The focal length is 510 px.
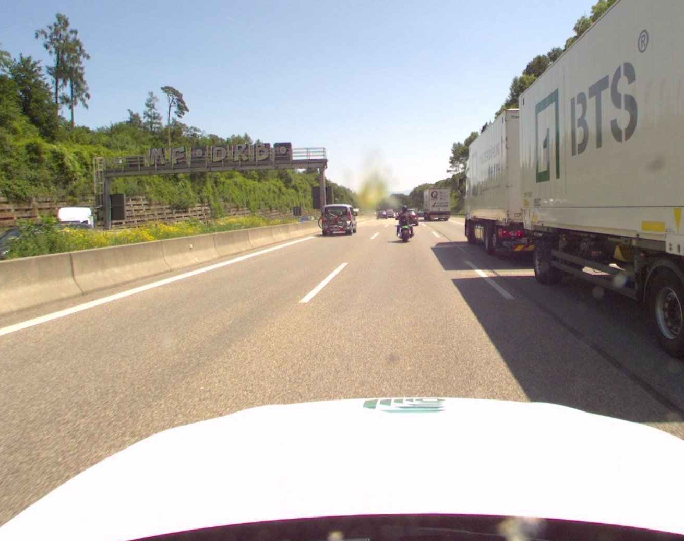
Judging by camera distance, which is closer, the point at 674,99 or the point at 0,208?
the point at 674,99

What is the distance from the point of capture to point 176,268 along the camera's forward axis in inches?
545

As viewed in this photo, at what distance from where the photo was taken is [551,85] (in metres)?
8.22

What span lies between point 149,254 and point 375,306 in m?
7.16

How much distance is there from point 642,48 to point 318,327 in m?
5.05

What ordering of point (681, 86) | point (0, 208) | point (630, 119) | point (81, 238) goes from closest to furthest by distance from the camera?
point (681, 86), point (630, 119), point (81, 238), point (0, 208)

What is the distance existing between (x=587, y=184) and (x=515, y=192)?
5155mm

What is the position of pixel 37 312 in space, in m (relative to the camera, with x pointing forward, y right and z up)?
(8.59, -4.66, -0.58)

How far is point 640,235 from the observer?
533 centimetres

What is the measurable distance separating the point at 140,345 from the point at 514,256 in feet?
33.3

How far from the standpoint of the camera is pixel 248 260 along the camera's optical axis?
16108 millimetres

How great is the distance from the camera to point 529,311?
23.6 ft

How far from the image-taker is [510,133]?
11568 millimetres

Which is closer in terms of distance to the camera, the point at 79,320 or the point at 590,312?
the point at 590,312

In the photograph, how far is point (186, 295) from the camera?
379 inches

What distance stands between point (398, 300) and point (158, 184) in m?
60.9

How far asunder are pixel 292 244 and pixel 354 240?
2.90 meters

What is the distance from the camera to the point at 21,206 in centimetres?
4166

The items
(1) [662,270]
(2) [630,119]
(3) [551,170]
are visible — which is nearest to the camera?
(2) [630,119]

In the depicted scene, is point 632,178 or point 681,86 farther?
point 632,178

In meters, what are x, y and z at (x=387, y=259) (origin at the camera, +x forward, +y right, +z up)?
(15.27, 1.44, 0.37)

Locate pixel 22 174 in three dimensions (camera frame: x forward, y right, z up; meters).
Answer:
(42.53, -25.01, 7.72)

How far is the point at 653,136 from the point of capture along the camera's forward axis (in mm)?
4801
